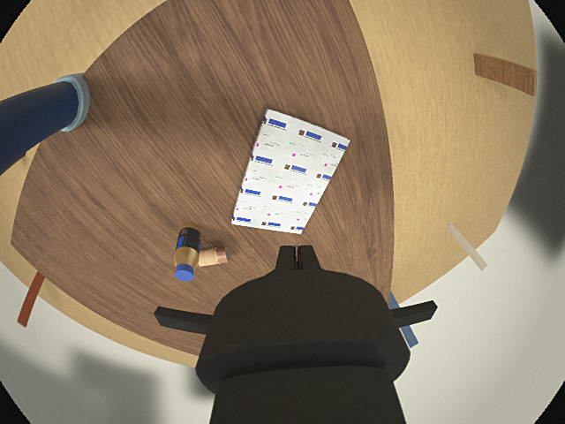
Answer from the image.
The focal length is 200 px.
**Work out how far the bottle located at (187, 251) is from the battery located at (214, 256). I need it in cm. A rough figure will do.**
~9 cm.

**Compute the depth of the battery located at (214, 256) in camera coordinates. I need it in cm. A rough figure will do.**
~38 cm.

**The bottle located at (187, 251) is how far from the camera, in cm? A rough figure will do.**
~30 cm.

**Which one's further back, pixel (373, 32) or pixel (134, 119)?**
Pixel (373, 32).

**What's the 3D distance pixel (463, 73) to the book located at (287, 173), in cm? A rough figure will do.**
~188 cm.

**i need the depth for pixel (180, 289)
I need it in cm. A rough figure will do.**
~47 cm.

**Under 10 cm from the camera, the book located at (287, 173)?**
No.

